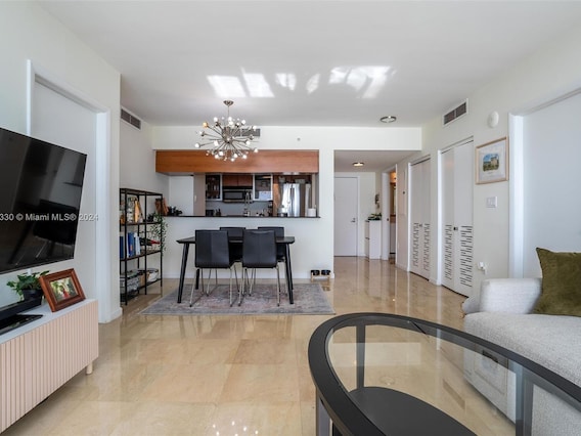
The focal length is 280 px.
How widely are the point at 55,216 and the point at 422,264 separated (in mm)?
4672

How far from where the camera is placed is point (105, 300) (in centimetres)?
267

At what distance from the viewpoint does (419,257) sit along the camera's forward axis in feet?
15.3

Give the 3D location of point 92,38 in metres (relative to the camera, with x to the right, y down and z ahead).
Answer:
(-1.62, -1.47, 2.29)

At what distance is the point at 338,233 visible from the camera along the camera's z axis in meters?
7.08

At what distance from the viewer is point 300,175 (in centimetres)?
555

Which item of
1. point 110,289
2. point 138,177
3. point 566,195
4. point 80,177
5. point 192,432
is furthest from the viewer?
point 138,177

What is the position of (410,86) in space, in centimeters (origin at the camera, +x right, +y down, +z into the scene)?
(134, -146, 305)

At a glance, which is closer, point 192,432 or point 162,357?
point 192,432

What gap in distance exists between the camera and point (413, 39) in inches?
87.5

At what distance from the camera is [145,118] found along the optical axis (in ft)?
13.7

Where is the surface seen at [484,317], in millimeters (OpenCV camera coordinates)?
(1085, 558, 1530)

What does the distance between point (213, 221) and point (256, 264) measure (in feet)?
5.51

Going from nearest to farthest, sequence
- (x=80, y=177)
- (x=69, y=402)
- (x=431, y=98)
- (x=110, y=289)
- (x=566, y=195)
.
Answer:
(x=69, y=402), (x=80, y=177), (x=566, y=195), (x=110, y=289), (x=431, y=98)

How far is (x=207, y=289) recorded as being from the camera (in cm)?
386

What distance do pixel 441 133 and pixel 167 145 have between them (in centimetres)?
424

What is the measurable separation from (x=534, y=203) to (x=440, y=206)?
1478mm

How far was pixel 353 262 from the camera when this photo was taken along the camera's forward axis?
6093 millimetres

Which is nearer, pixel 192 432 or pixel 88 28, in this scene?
pixel 192 432

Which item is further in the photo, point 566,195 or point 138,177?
point 138,177

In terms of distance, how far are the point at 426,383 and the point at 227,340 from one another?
152 cm

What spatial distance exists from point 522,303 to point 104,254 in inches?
129

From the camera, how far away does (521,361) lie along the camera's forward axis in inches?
37.6
